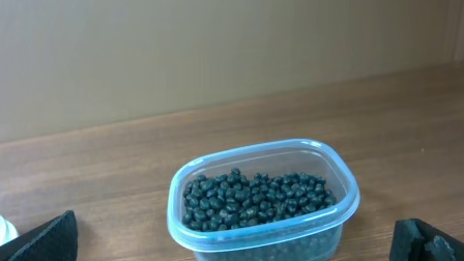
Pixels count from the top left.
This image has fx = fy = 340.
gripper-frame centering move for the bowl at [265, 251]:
Right by 1.9 cm; down by 13.6 cm.
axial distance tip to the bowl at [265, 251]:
12.0 cm.
